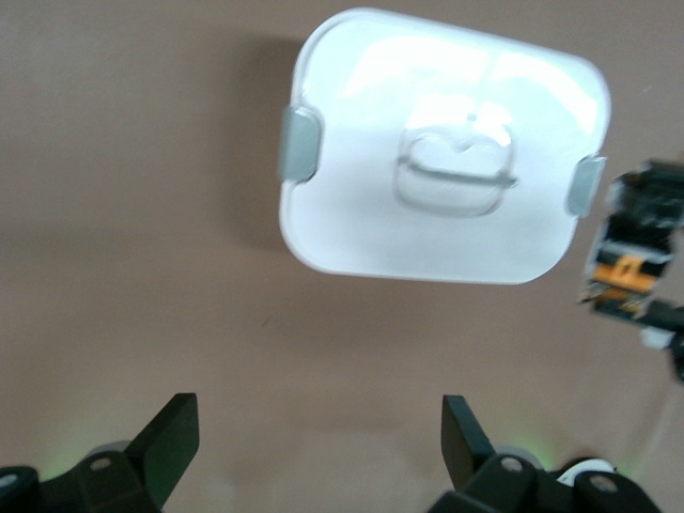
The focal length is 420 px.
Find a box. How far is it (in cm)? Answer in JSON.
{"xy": [353, 215], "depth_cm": 39.9}
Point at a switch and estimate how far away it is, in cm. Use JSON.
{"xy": [622, 275], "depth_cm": 17.0}
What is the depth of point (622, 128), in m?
0.605
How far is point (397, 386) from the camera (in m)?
0.669
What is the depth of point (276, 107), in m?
0.497
